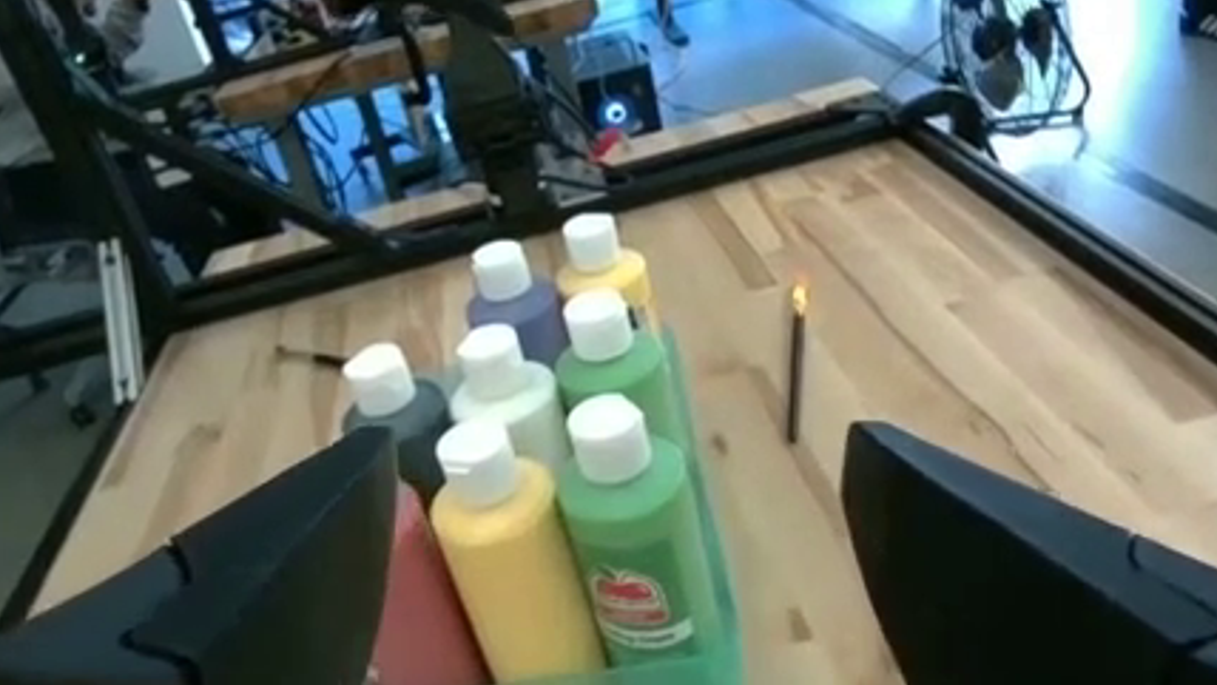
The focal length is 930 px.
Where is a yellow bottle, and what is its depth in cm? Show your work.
Position in the image: (499, 530)
Edge pixels: (466, 611), (578, 578)
Span in pixels = √((578 - 466)² + (611 - 578)²) = 117 px
Physical span ≈ 4.5 cm
Depth = focal length × physical span / span in pixels = 930 × 4.5 / 117 = 35.8 cm
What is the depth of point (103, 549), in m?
0.617
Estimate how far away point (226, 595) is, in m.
0.065
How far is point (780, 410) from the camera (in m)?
0.576
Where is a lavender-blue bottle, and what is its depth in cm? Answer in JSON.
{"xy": [518, 297], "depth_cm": 47.6}
